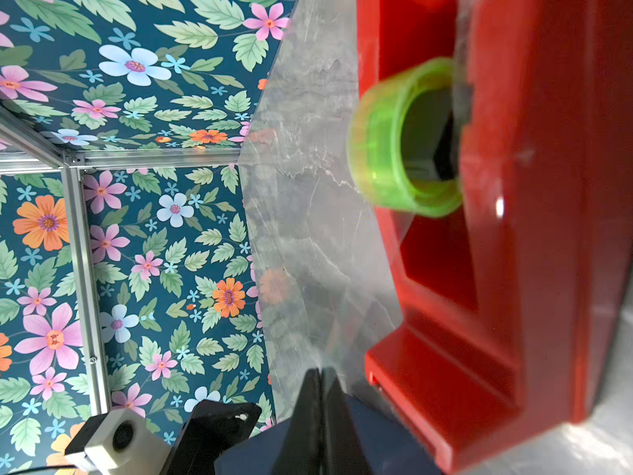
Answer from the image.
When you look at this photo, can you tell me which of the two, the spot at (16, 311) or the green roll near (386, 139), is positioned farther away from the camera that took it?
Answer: the spot at (16, 311)
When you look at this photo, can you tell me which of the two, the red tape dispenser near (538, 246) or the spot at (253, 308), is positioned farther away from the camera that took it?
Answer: the spot at (253, 308)
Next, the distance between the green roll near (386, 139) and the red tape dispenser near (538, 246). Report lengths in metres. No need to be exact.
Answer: 0.04 metres
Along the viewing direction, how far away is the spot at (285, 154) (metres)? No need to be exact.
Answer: 0.36 metres
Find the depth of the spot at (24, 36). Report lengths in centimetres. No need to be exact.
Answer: 32 centimetres
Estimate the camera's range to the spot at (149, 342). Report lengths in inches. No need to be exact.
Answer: 28 inches
